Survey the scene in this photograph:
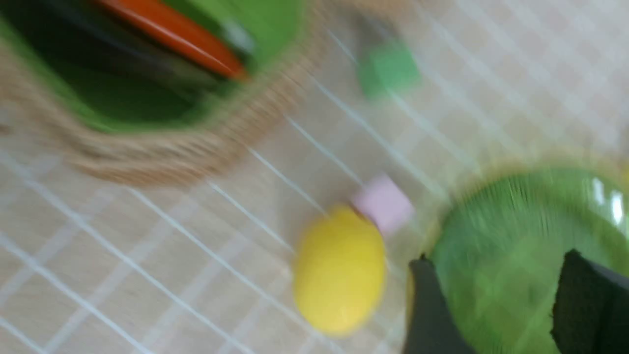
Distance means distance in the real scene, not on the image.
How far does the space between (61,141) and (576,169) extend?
0.372m

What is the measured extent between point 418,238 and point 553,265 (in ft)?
0.414

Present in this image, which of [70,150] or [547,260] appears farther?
[547,260]

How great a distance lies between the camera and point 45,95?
208 millimetres

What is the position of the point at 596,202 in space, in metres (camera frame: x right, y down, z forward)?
(0.229, 0.015, 0.377)

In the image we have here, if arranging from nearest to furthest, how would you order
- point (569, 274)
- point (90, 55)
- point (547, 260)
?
1. point (569, 274)
2. point (90, 55)
3. point (547, 260)

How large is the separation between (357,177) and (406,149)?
0.051 metres

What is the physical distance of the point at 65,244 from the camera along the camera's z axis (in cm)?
31.6

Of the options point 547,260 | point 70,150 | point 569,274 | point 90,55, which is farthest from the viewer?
point 547,260

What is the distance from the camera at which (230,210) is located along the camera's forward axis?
34.4 centimetres

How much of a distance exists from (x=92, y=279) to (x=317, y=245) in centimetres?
16.2

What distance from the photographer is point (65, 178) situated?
321mm

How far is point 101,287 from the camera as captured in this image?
0.317 metres

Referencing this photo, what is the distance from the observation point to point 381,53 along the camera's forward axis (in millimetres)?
355

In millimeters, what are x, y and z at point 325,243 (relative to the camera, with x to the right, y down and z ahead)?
(1, 40, 304)

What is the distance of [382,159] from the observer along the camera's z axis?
1.233 feet

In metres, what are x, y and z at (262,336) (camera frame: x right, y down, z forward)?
(-0.047, 0.114, 0.336)

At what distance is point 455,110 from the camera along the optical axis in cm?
39.8

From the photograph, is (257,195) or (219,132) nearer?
(219,132)

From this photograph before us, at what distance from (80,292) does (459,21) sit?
1.269ft

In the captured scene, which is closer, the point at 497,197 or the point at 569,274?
the point at 569,274

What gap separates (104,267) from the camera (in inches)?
12.56

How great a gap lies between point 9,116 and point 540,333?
0.448m
